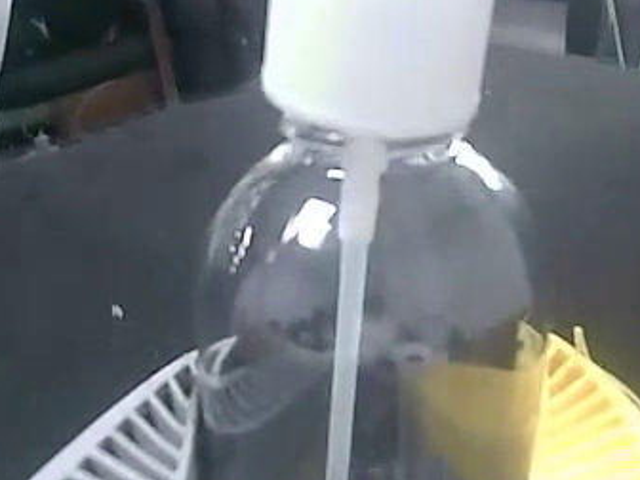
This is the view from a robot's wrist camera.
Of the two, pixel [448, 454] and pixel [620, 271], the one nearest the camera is pixel [448, 454].
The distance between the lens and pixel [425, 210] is 89 millimetres.
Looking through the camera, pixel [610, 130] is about 377 millimetres away.
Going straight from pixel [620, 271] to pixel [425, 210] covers 204 millimetres.
